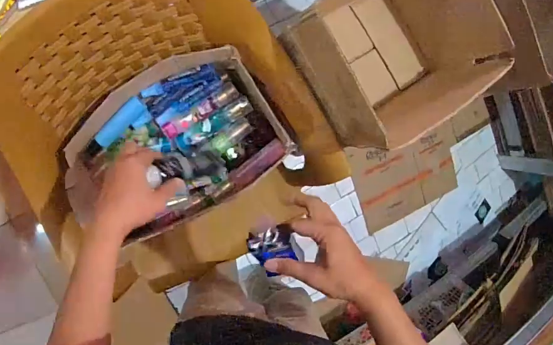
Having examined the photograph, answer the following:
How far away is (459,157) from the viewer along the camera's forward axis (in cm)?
154.5

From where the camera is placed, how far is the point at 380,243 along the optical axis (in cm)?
148.4

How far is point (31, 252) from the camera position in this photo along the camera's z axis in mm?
1127

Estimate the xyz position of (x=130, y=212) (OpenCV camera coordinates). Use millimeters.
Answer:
(-167, 48, 420)

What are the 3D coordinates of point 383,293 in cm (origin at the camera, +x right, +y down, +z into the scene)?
(12.8, 13.6, 41.6)

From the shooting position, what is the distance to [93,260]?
0.391 m

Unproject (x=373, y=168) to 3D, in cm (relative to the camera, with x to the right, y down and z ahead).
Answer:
(37.0, -1.3, 143.0)

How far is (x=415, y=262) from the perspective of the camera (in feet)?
5.020

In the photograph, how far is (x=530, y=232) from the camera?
1.254m

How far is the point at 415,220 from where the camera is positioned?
4.942ft

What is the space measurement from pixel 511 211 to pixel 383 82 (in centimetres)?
116.2

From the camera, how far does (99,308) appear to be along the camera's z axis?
0.387 meters

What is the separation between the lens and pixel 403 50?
3.061 ft
